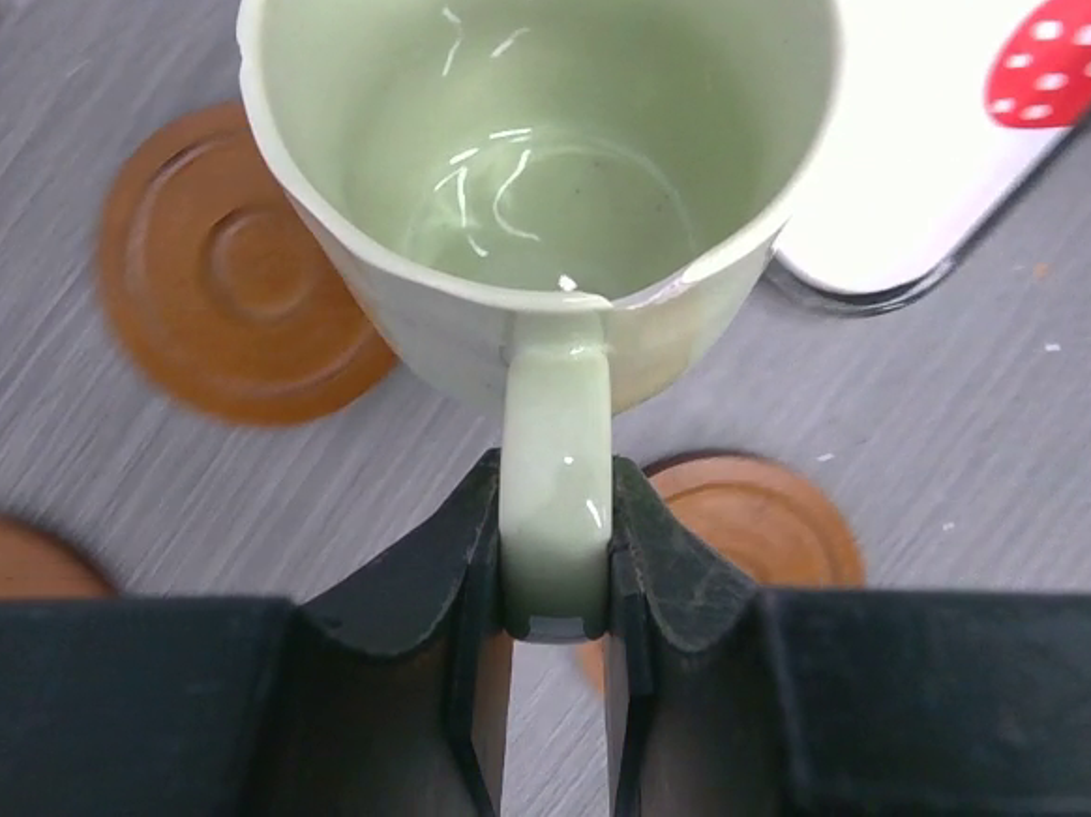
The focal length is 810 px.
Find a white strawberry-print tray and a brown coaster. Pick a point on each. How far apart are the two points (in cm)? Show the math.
White strawberry-print tray: pixel (996, 21), depth ≈ 28.5 cm
Brown coaster: pixel (244, 330), depth ≈ 27.4 cm
Gap across the image ≈ 28.4 cm
Depth gap = 28.5 - 27.4 = 1.1 cm
Total distance = √(gap across the image² + depth gap²) = √(28.4² + 1.1²) = 28.4 cm
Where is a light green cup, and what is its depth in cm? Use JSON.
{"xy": [537, 85], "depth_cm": 18.0}
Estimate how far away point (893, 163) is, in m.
0.287
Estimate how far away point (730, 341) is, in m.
0.293
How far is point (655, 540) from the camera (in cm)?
9.9
